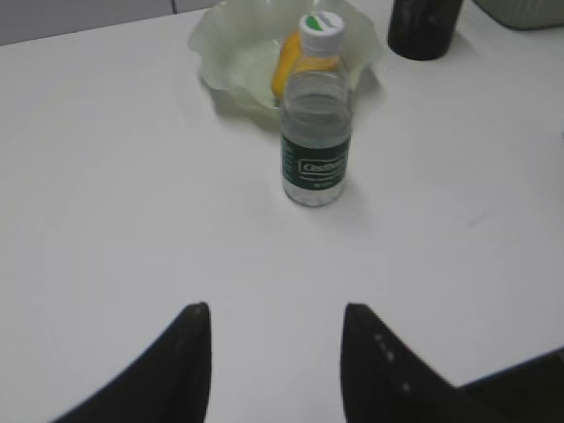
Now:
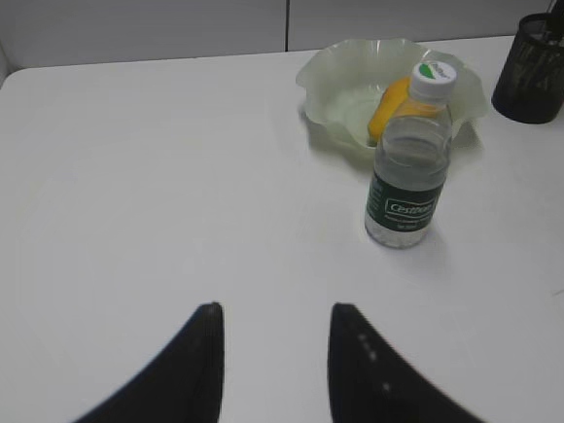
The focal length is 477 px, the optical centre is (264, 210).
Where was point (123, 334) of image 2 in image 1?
[45, 350]
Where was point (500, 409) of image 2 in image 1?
[432, 345]
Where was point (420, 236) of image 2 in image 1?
[338, 191]
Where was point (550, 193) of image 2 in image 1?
[452, 127]
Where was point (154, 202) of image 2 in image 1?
[55, 201]
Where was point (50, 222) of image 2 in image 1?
out of view
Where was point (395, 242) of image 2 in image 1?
[314, 201]
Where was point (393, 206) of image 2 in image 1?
[306, 166]
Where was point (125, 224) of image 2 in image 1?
[26, 230]
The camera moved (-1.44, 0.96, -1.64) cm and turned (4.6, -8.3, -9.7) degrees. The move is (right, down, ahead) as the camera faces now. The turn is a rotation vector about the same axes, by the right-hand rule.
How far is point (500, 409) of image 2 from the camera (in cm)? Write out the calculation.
In image 1: (432, 345)
Lens distortion: small
Without the rotation = (432, 345) rotated by (-4.6, 8.3, 9.7) degrees = (489, 433)
Disparity in y = 433 - 409 = 24 px
Pixels from centre = 433 - 210 = 223 px
Depth = (focal length · move down - pixels from centre · move ahead) / disparity = (477 · 0.96 - 223 · (-1.64)) / 24 = (457.92 - (-365.72)) / 24 = 823.64 / 24 = 34.3 cm
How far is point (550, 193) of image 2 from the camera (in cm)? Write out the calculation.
In image 1: (452, 127)
Lens distortion: small
Without the rotation = (452, 127) rotated by (-4.6, 8.3, 9.7) degrees = (544, 202)
Disparity in y = 202 - 193 = 9 px, too small to triangulate
Depth ≈ 49.6 cm
